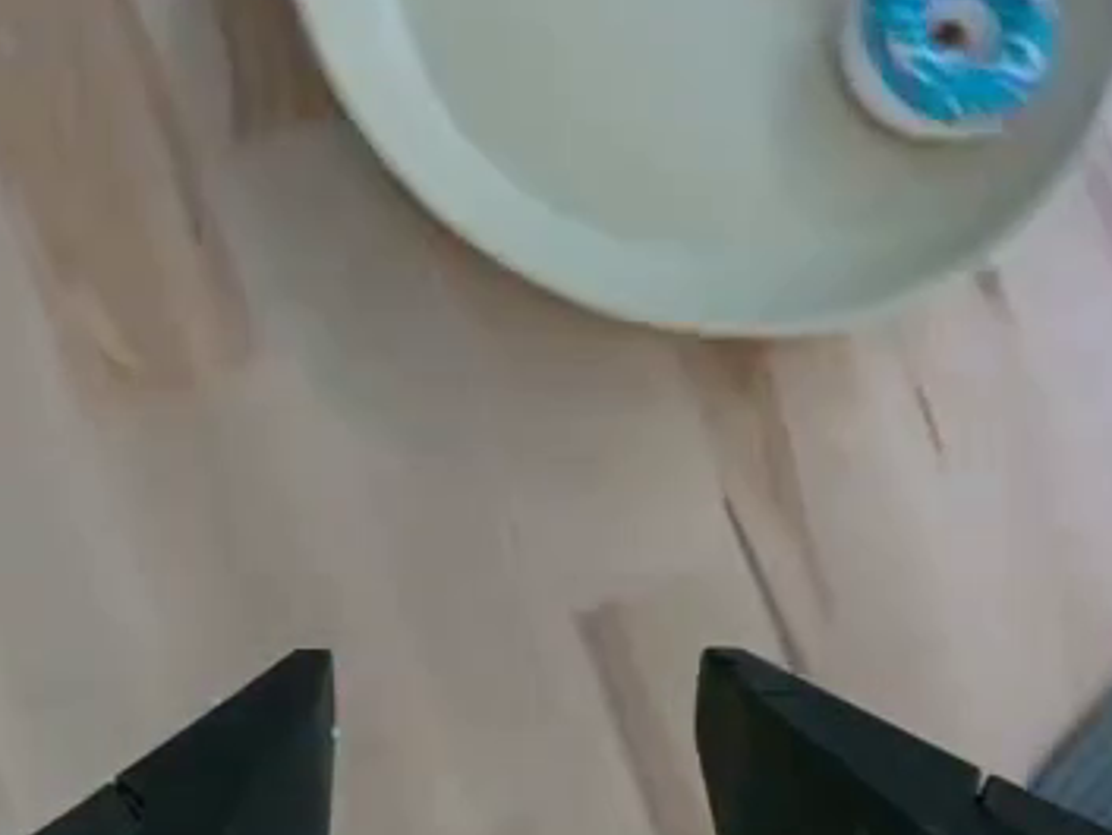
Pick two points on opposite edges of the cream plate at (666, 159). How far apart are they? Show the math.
Real size ≈ 16.0 cm
Edge pixels: (379, 151), (1075, 151)
Size in the image = 1075 - 379 = 696 px
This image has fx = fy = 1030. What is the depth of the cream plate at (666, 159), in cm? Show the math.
Depth = focal length × real size / size in the image = 1030 × 16.0 / 696 = 23.7 cm
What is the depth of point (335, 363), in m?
0.237
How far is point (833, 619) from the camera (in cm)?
24.3
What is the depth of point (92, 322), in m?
0.232
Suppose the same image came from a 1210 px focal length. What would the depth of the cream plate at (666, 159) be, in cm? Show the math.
Depth = focal length × real size / size in the image = 1210 × 16.0 / 696 = 27.8 cm
